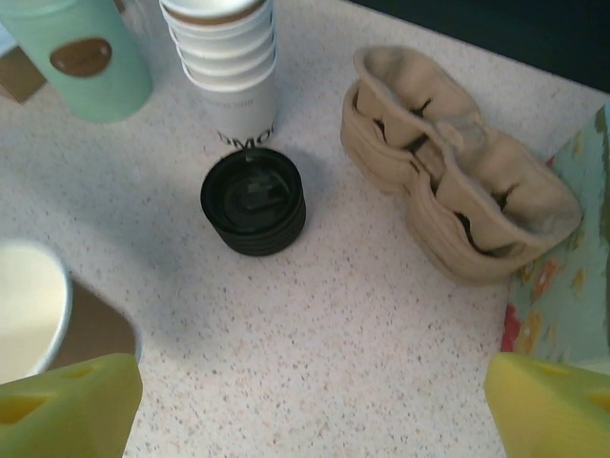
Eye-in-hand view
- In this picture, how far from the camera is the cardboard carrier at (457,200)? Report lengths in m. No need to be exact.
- 0.28 m
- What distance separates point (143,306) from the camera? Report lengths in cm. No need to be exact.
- 35 cm
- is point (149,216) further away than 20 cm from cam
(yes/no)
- yes
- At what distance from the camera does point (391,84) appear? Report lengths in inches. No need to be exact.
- 14 in
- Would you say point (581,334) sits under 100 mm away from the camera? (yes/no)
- no
